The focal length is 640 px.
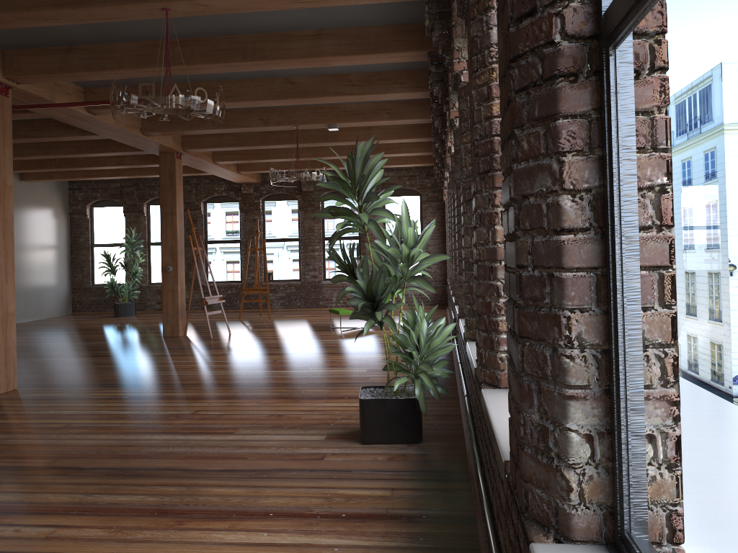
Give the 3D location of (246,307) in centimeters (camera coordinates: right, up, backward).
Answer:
(-296, -147, -1547)

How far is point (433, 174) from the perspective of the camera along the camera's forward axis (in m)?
15.0

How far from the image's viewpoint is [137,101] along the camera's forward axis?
14.1 ft

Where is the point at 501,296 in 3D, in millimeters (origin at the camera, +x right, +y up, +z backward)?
(568, -211, -2727)

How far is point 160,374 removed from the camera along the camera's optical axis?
23.4 ft

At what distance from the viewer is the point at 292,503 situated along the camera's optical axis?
3301 millimetres

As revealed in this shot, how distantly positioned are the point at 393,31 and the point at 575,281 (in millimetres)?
5029

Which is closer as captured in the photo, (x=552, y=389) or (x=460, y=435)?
(x=552, y=389)

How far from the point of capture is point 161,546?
9.32 feet

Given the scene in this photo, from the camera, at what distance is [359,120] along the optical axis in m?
8.84

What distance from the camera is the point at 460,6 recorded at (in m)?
3.13

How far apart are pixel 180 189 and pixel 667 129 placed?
34.7 ft

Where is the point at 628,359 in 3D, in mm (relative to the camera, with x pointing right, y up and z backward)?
(477, -207, -1173)

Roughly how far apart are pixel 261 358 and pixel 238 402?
95.8 inches

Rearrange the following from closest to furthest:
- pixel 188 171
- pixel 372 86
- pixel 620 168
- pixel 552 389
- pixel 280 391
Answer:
pixel 620 168 → pixel 552 389 → pixel 280 391 → pixel 372 86 → pixel 188 171

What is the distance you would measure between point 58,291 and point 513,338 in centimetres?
1599

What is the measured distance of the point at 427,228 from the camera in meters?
4.05

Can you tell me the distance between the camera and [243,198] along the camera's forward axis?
1536cm

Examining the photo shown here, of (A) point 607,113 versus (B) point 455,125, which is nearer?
(A) point 607,113

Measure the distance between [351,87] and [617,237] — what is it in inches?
255

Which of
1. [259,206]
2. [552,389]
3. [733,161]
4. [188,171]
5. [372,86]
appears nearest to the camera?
[733,161]

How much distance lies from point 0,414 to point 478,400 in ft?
14.5

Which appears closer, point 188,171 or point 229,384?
point 229,384
